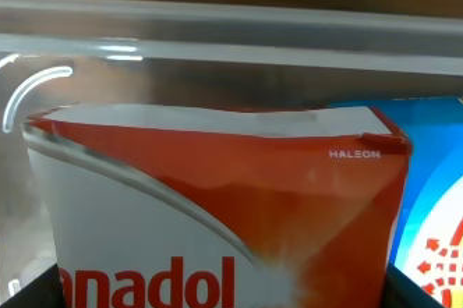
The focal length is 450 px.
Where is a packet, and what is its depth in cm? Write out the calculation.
Location: (222, 209)
Opposite edges: (55, 241), (389, 241)
Size in the image = 389 − 55 = 334 px
True size ≈ 5.6 cm
Distance from the camera = focal length × true size / size in the image = 450 × 5.6 / 334 = 7.5 cm
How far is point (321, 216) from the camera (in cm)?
7.4
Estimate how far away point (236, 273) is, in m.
0.074
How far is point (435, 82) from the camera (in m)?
0.149
